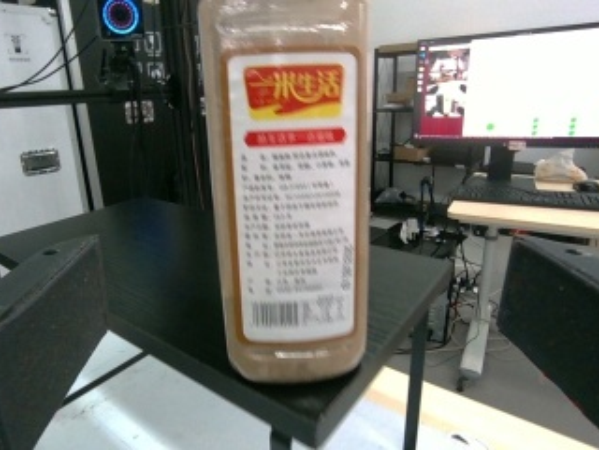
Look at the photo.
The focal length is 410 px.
Question: Depth of point (169, 102) from the viewer?
Answer: About 139 cm

Question: Looking from the camera, how much further away is point (6, 147) than point (105, 351)?
Answer: About 103 cm

Question: Give me the range from the camera to point (14, 225).
Answer: About 165 cm

Question: Which is at a greater distance from the camera, point (364, 25) or point (36, 68)?
Answer: Point (36, 68)

